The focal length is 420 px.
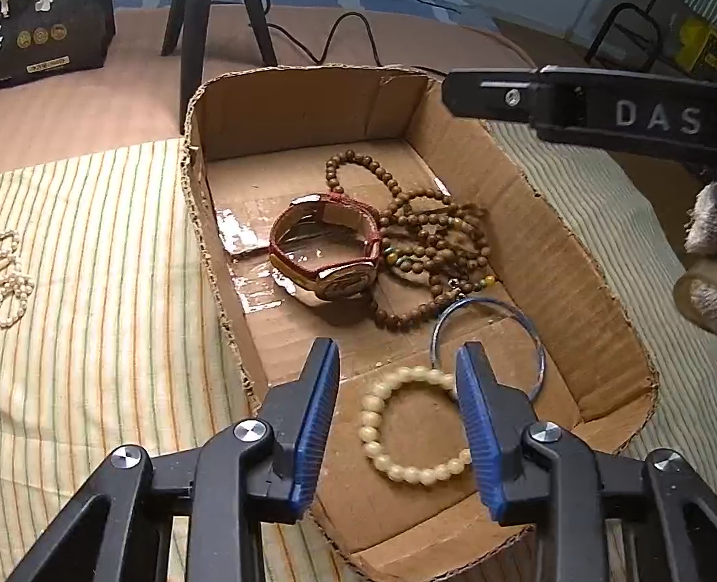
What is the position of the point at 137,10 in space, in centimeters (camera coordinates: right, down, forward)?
(-26.9, -31.3, 35.6)

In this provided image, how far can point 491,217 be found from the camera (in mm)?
251

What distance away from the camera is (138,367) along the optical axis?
0.597ft

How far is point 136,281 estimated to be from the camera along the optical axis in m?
0.205

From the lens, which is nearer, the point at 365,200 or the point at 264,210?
the point at 264,210

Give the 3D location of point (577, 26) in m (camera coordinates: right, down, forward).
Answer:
(1.071, -1.294, 1.558)

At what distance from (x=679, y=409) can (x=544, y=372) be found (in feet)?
0.449

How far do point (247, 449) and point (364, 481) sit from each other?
113 mm

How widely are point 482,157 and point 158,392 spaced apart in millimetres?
227

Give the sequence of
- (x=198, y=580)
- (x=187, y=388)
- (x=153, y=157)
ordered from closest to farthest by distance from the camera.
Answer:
(x=198, y=580) < (x=187, y=388) < (x=153, y=157)

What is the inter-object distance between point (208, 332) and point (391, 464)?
10.7cm

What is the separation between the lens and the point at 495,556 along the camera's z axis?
0.552 feet

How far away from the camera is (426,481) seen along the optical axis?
17.4 cm

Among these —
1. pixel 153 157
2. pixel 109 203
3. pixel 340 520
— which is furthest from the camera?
pixel 153 157

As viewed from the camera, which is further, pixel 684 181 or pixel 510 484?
pixel 684 181

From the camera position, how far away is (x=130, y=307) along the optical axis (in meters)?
0.196

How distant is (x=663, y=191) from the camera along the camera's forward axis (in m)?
1.034

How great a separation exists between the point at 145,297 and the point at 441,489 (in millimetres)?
175

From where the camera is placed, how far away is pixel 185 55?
0.248 meters

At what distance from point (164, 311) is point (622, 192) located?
0.407 m

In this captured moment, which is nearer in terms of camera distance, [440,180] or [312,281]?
[312,281]

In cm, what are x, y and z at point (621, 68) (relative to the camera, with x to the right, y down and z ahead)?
(130.6, -109.2, 156.6)

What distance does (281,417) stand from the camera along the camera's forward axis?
87 mm
